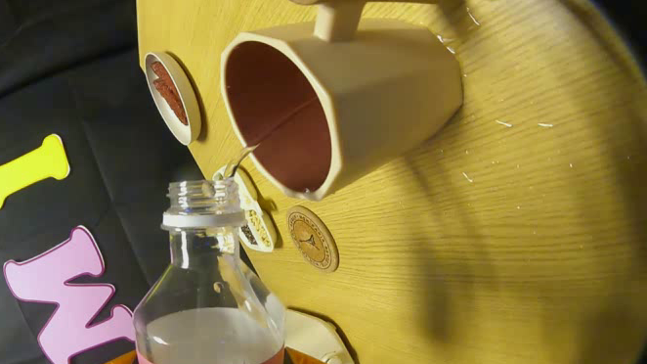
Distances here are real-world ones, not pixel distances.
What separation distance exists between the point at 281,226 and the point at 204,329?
1.192ft

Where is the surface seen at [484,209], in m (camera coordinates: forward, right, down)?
(0.170, 0.096, 0.014)

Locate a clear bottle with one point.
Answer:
(211, 318)

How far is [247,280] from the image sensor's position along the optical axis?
0.11 metres

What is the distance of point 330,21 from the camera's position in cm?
8.3

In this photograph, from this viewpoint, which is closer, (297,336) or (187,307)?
(187,307)

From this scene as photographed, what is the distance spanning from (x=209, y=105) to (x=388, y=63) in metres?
0.45

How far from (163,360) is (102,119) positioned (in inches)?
35.87

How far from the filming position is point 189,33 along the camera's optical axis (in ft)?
1.34

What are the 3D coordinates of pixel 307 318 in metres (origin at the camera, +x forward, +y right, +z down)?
(0.463, -0.014, 0.242)

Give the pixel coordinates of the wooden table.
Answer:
(512, 250)

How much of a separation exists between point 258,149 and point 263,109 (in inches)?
0.83

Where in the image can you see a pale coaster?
(256, 222)

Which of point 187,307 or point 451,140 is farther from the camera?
point 451,140

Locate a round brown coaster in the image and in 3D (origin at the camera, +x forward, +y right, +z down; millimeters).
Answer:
(311, 238), at (386, -14, 78)

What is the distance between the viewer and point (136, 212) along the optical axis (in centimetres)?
68.5

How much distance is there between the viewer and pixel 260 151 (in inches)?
5.63

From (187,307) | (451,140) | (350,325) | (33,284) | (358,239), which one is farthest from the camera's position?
(33,284)

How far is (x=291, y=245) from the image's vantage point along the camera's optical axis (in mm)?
449

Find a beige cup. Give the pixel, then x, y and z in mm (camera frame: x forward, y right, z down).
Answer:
(357,104), at (90, 11, -25)

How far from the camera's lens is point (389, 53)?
10.1 cm

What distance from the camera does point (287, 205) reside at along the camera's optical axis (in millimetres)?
411
